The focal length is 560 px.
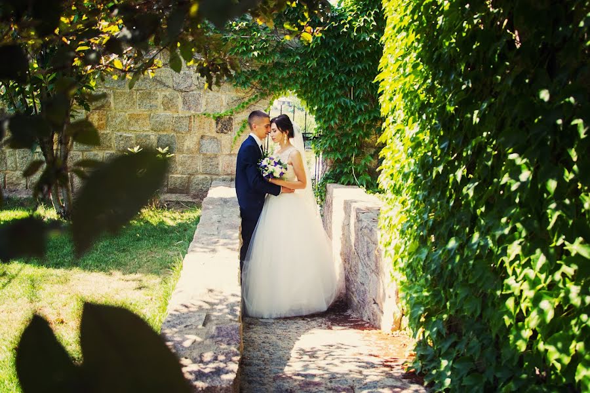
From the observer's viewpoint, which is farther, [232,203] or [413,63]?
[232,203]

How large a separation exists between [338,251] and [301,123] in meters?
8.26

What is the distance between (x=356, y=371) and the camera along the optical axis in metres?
3.18

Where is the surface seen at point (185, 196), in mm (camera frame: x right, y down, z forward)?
(-1625, -5, 8273)

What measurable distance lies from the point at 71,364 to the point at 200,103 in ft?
27.1

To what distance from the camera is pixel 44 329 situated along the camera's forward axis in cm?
32

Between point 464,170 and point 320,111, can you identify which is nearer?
point 464,170

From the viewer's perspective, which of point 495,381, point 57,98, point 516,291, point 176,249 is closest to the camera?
point 57,98

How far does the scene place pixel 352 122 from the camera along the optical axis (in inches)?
298

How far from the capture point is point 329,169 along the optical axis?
785 cm

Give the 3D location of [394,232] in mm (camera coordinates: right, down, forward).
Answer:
(613, 219, 3410)

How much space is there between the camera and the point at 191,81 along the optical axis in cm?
828

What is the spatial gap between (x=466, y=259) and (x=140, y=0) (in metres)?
1.96

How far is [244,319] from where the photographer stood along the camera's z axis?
5270 mm

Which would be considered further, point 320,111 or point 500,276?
point 320,111

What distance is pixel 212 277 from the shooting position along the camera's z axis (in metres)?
3.75

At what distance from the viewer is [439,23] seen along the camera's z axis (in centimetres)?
248

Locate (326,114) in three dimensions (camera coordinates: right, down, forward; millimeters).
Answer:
(439, -1136, 7672)

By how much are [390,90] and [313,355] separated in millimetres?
1732

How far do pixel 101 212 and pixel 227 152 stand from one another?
27.0 ft

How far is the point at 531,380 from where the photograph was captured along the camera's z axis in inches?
83.3

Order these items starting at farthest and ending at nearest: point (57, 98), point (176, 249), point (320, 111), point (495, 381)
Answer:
point (320, 111) → point (176, 249) → point (495, 381) → point (57, 98)

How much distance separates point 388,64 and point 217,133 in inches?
209
